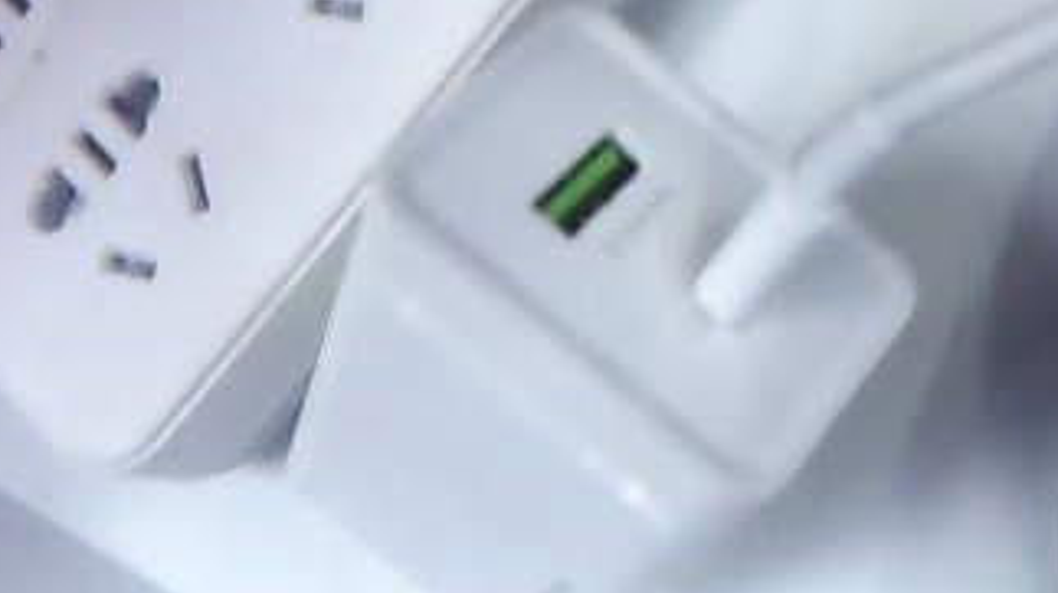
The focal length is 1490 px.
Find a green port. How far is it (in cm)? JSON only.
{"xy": [601, 168], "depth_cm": 13.6}
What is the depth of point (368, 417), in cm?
14.8
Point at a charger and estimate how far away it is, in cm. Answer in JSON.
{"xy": [535, 424], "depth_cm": 13.1}
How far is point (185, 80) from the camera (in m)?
0.191
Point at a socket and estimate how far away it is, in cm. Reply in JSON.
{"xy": [99, 80], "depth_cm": 19.5}
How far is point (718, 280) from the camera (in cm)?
13.1
